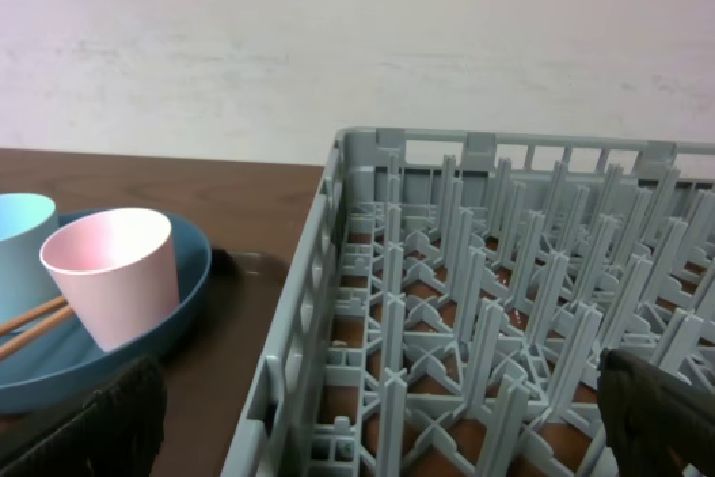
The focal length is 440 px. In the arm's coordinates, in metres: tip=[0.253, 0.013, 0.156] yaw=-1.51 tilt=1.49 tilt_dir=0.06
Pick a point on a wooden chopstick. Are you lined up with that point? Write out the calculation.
Wooden chopstick: pixel (3, 352)
Spot straight below the gripper: below the image
Offset right in the image ~ -0.211 m
Offset up in the image ~ 0.117 m
Image right, in the arm's axes = (cos(yaw), sin(yaw)) = (cos(-1.51), sin(-1.51)) = (0.061, -0.998)
Image up, in the arm's axes = (-sin(yaw), cos(yaw)) = (0.998, 0.061)
Move = offset right * image right + offset up * image up = -0.211 * (0.061, -0.998) + 0.117 * (0.998, 0.061) = (0.104, 0.218) m
New position = tip + move = (0.253, 0.013) + (0.104, 0.218) = (0.357, 0.231) m
Length of the move = sqrt(0.104**2 + 0.218**2) = 0.242 m
Lined up (within 0.02 m)? 0.242 >= 0.02, so no
